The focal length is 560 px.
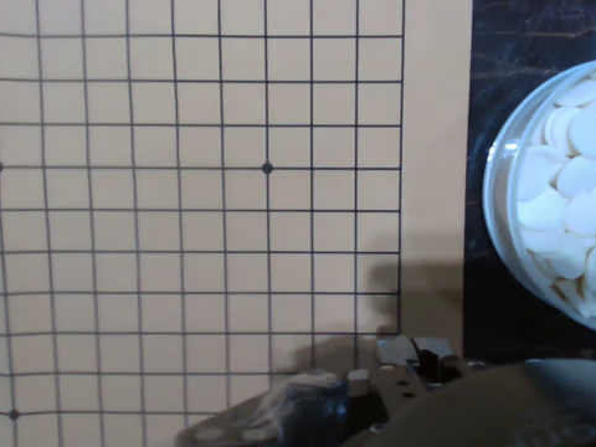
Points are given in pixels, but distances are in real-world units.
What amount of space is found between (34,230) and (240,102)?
0.132 metres

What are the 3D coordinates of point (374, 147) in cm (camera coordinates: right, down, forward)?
(4.1, -4.1, 29.8)

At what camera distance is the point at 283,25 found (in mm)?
293

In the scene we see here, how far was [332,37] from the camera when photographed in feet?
0.960

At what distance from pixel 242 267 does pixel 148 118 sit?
9.4 centimetres

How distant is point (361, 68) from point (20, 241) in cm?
20.6

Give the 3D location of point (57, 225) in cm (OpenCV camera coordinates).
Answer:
(-13.0, 0.1, 30.9)

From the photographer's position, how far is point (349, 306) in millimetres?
307

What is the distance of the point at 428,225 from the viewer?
0.987 ft

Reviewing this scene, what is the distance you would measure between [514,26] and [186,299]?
225 millimetres

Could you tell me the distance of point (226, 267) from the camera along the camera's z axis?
308 mm

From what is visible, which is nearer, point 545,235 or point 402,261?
point 545,235

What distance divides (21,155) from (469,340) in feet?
0.859

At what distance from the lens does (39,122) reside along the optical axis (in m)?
0.304

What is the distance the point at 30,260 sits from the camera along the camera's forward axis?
0.312m

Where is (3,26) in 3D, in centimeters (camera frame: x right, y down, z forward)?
(-15.3, -10.2, 29.9)

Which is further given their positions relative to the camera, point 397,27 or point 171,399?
point 171,399

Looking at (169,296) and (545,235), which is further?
(169,296)

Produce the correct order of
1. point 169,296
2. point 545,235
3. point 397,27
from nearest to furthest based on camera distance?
point 545,235, point 397,27, point 169,296

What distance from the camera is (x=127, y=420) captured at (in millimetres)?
320

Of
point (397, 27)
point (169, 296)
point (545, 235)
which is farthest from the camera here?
point (169, 296)

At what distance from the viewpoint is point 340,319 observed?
30.8 centimetres

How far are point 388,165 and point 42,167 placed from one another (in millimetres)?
184
